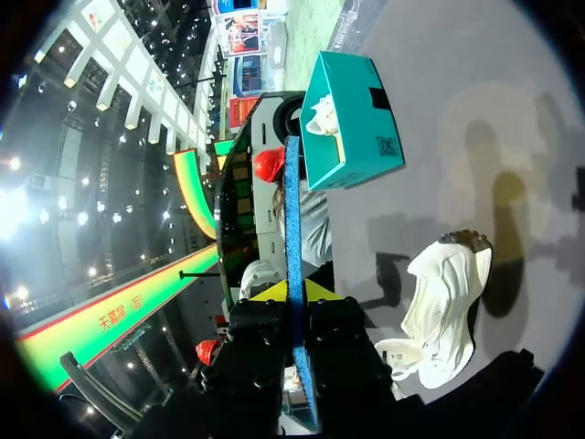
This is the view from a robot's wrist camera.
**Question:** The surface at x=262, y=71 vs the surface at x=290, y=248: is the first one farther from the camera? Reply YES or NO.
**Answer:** YES

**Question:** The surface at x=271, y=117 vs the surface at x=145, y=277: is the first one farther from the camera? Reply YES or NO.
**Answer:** NO

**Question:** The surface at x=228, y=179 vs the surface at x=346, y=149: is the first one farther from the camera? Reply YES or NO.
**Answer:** YES

